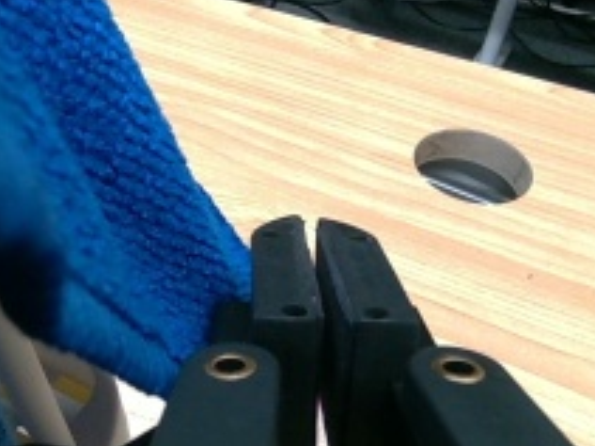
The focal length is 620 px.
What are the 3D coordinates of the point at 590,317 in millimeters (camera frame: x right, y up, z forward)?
(100, -33, 215)

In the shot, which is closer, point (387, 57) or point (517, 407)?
point (517, 407)

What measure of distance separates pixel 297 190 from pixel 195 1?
0.172m

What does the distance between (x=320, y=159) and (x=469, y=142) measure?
74 millimetres

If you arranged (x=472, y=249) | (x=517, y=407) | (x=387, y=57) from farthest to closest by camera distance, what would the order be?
(x=387, y=57)
(x=472, y=249)
(x=517, y=407)

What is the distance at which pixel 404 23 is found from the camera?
5.562 feet

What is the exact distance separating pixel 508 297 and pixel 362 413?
0.506ft

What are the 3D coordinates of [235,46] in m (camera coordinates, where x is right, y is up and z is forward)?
(-0.033, 0.093, 0.328)

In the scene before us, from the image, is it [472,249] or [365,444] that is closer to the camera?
[365,444]

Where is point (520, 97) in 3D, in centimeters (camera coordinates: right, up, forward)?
(10.8, 6.1, 30.9)

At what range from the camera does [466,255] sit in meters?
0.231

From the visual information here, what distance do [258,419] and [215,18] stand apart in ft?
1.049

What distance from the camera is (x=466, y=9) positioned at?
177.0 cm

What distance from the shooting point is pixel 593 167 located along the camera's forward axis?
27.3 centimetres

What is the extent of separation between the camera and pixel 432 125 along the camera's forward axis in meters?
0.288

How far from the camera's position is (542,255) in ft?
0.768

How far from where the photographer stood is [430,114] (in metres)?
0.294

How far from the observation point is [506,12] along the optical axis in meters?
1.413

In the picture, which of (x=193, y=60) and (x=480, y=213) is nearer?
(x=480, y=213)

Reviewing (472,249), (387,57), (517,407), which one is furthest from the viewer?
(387,57)

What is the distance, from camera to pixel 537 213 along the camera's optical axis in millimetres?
251

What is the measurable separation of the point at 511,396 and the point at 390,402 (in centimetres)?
1.7

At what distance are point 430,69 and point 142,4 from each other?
16.8 centimetres
